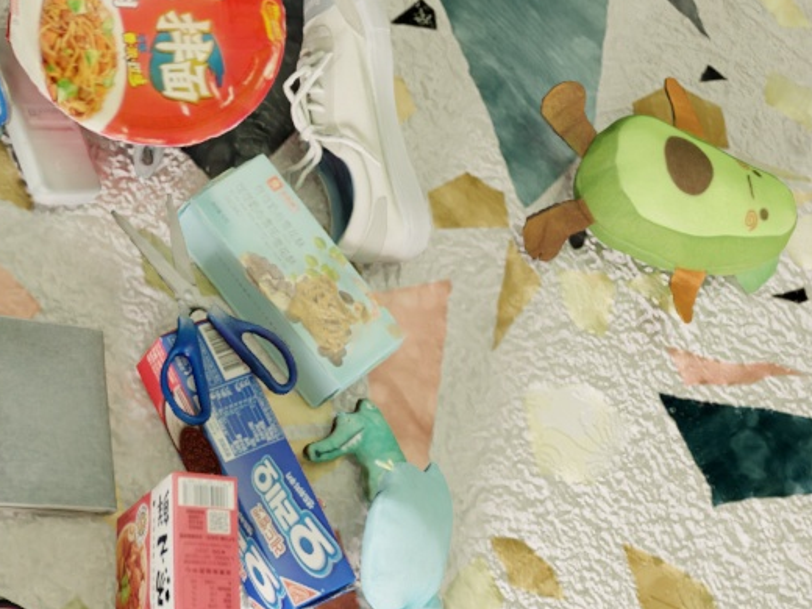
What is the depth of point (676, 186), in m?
1.129
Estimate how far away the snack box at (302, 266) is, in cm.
102.9
